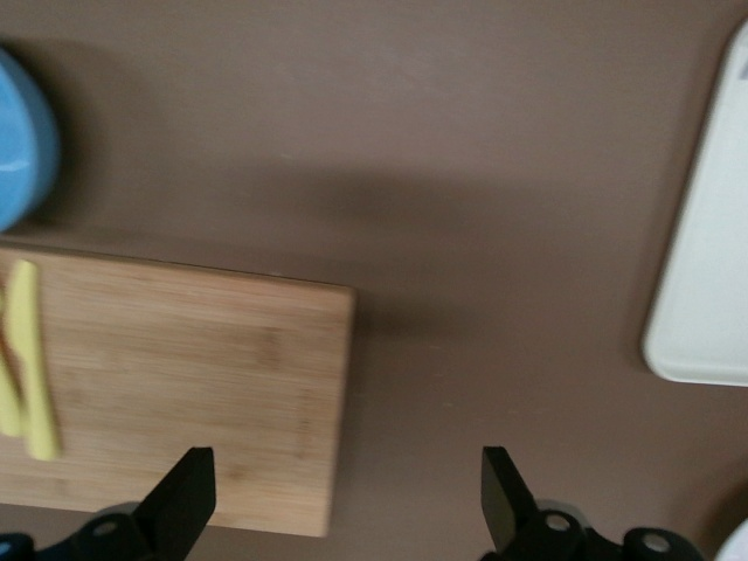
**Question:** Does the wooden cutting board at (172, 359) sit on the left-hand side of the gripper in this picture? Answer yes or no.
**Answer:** Yes.

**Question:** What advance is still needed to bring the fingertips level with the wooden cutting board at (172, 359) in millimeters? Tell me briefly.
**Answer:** Close to 184 mm.

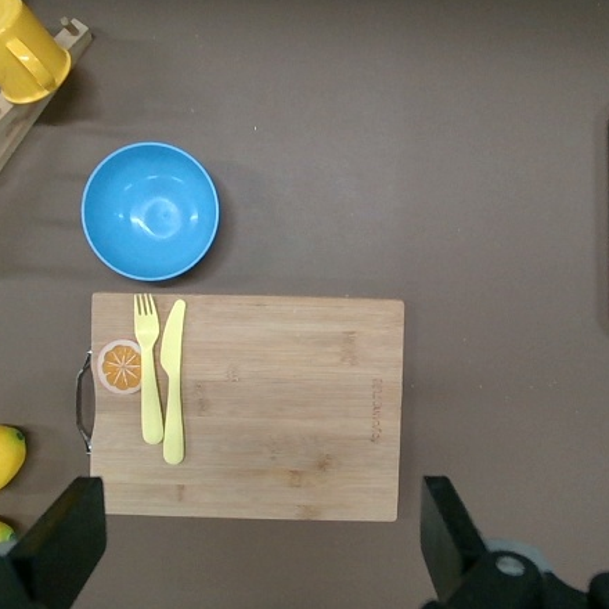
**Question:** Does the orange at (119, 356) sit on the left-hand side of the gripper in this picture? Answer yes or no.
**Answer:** Yes.

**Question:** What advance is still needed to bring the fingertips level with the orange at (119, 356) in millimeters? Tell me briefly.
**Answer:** Close to 394 mm.

